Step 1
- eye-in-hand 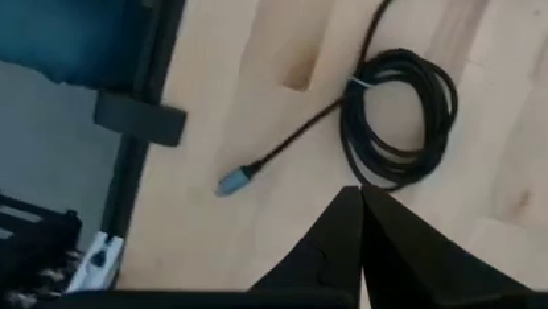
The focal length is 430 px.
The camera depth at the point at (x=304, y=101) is 28.7 cm.
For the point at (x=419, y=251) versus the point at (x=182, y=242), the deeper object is the point at (x=182, y=242).
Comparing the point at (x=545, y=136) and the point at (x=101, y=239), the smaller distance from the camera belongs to the point at (x=545, y=136).
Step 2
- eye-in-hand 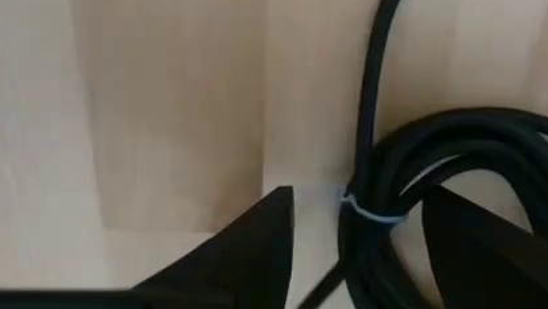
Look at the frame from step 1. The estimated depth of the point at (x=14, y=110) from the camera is 99.2 cm.
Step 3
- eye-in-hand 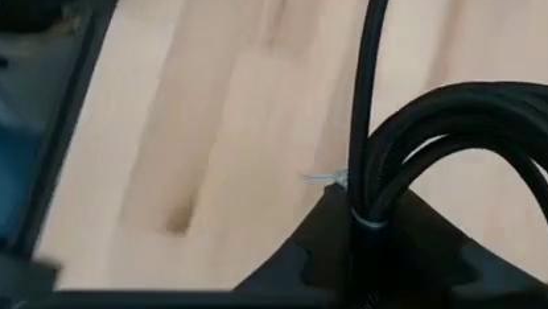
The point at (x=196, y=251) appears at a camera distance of 29.2 cm.
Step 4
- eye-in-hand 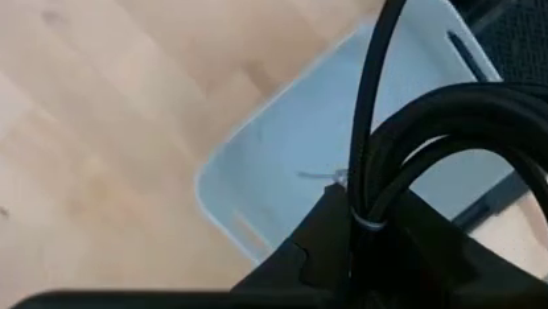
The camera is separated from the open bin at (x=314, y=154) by 34.2 cm.
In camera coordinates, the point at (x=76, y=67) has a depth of 31.6 cm.
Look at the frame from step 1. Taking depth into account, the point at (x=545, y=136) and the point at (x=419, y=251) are 26.0 cm apart.
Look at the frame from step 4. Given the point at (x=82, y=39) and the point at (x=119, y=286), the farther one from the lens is the point at (x=119, y=286).
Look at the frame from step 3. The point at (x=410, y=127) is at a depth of 9.8 cm.
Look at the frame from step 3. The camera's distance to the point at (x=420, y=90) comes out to 28.5 cm.
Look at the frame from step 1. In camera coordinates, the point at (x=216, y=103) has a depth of 29.5 cm.
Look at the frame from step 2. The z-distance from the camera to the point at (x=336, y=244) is 13.6 cm.
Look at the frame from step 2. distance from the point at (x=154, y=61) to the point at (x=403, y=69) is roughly 6.7 cm
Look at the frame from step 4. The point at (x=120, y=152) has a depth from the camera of 33.6 cm.
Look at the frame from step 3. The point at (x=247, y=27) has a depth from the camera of 30.1 cm.
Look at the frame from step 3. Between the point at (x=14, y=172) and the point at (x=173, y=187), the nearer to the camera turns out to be the point at (x=173, y=187).
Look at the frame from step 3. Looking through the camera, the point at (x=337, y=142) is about 28.8 cm away.
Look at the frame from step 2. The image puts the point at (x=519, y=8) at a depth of 10.1 cm.
